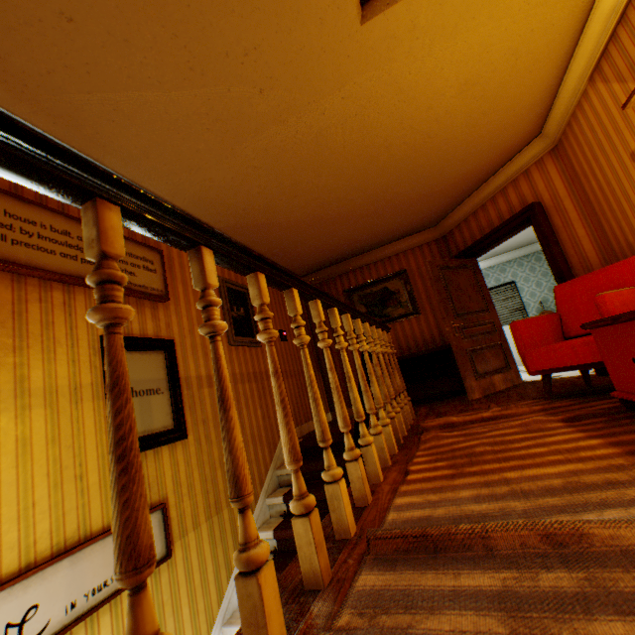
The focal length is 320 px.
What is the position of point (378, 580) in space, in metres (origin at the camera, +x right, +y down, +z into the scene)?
(0.20, 0.85, 1.02)

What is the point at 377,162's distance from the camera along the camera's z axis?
13.1 ft

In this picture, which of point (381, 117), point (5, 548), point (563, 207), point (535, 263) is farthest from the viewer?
point (535, 263)

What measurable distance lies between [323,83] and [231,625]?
4.90 meters

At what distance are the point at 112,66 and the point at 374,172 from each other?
293 centimetres

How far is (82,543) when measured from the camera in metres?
2.10

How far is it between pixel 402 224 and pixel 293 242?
6.79ft

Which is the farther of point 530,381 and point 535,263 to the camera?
point 535,263

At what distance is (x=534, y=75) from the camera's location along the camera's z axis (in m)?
3.27

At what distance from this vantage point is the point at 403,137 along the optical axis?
3686mm

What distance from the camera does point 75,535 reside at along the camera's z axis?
2102mm

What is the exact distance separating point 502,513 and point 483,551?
0.28 metres

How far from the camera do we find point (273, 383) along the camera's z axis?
128 centimetres

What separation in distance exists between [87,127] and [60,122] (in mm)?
184

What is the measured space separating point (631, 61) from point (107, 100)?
14.1ft

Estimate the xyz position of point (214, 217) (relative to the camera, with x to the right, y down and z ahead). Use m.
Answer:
(-1.40, -1.36, 4.32)

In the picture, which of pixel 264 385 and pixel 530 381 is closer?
pixel 264 385

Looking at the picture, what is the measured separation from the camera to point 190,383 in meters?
3.41

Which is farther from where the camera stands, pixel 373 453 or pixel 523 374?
pixel 523 374

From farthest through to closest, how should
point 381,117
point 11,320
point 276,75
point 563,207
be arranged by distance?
1. point 563,207
2. point 381,117
3. point 276,75
4. point 11,320

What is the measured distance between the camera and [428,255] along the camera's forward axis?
6383mm

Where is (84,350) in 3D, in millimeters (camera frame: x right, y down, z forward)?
(-1839, 263, 2510)

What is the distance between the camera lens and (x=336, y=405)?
1.86m
